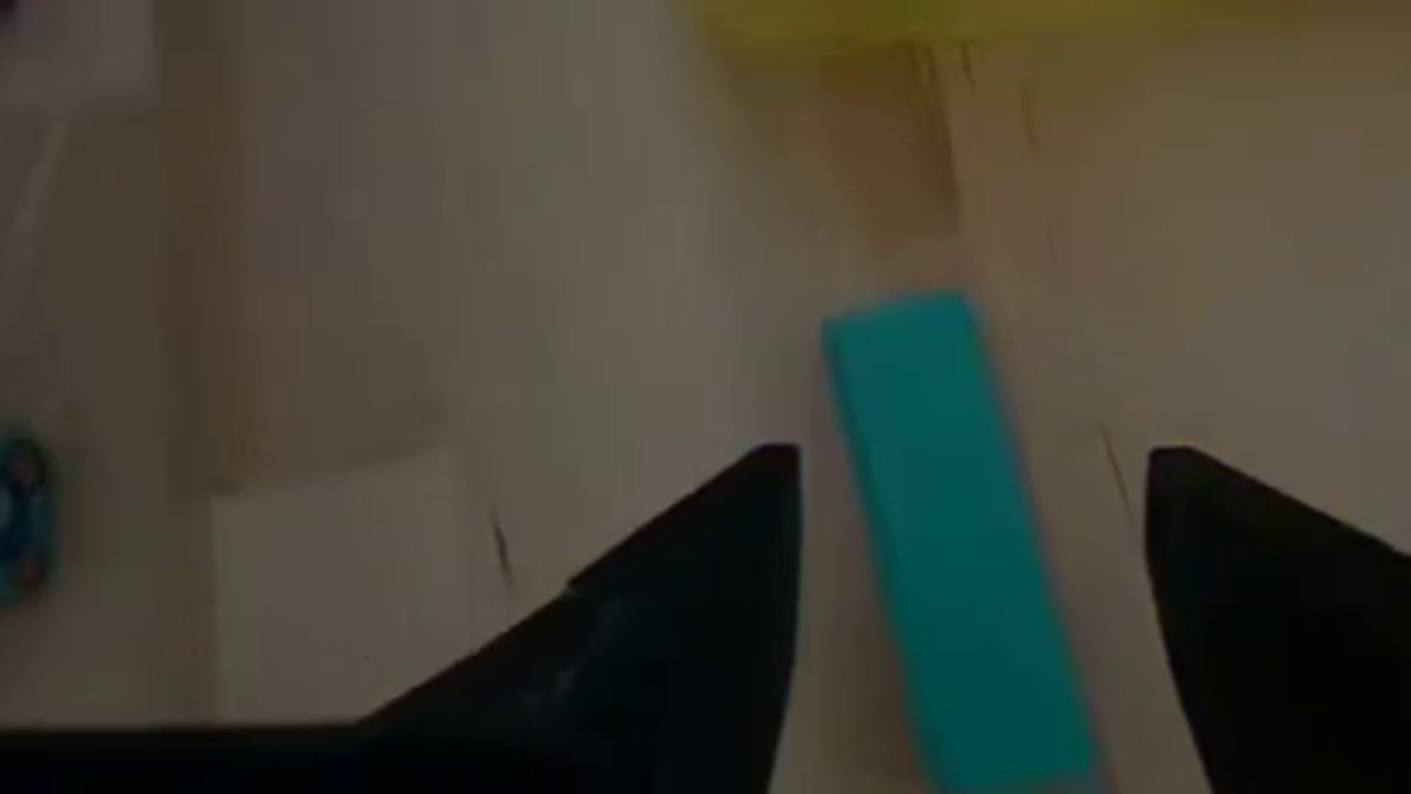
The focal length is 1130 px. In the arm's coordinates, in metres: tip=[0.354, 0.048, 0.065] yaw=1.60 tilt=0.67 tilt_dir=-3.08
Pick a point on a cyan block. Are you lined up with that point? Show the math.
Cyan block: pixel (936, 478)
Going straight down, the gripper lands at: (958, 545)
Offset right in the picture ≈ -0.003 m
Offset up in the picture ≈ 0.010 m
Picture right, in the arm's axes = (cos(yaw), sin(yaw)) = (cos(1.60), sin(1.60)) = (-0.029, 1.000)
Picture up, in the arm's axes = (-sin(yaw), cos(yaw)) = (-1.000, -0.029)
Move = offset right · picture right + offset up · picture up = -0.003 · (-0.029, 1.000) + 0.010 · (-1.000, -0.029) = (-0.010, -0.003) m
Goal = tip + move = (0.354, 0.048) + (-0.010, -0.003) = (0.344, 0.045) m
Distance to move = √((-0.010)² + (-0.003)²) = 0.010 m
Lined up (within 0.02 m)? 0.010 < 0.02, so yes
